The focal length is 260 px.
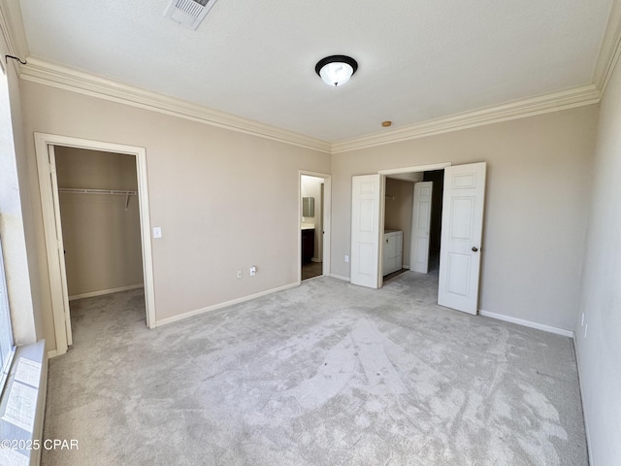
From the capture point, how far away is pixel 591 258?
225 cm

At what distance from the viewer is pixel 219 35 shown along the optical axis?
6.21 ft

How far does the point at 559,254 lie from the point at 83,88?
17.3 ft

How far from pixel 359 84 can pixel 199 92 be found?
174 cm

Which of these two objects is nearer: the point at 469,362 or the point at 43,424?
the point at 43,424

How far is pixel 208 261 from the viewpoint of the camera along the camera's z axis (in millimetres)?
3486

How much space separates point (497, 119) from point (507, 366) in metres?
2.83

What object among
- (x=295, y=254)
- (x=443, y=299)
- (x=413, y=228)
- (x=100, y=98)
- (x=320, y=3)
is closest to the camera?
(x=320, y=3)

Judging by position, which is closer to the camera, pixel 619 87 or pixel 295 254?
pixel 619 87

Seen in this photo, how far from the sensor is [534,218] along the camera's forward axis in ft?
9.96

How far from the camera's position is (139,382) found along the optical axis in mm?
2105

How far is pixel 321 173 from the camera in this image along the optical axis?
16.3 feet

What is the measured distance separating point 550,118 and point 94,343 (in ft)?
18.1

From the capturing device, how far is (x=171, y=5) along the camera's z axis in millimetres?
1615

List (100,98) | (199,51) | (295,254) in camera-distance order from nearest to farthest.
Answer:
(199,51) → (100,98) → (295,254)

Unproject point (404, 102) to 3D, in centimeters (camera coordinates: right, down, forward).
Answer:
(111, -155, 304)

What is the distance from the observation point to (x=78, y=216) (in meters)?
3.96

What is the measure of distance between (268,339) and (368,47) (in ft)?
9.49

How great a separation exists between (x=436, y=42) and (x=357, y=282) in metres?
3.71

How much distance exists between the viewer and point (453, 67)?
7.49 feet

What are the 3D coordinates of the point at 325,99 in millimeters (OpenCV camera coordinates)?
(175, -1548, 2973)

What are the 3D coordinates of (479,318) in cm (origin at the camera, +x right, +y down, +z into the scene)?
(219, 111, 332)

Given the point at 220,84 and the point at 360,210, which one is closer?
the point at 220,84
